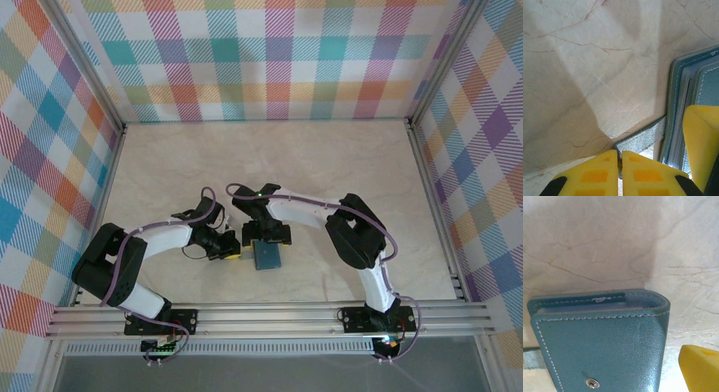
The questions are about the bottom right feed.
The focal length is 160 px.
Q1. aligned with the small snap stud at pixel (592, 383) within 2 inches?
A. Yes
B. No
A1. A.

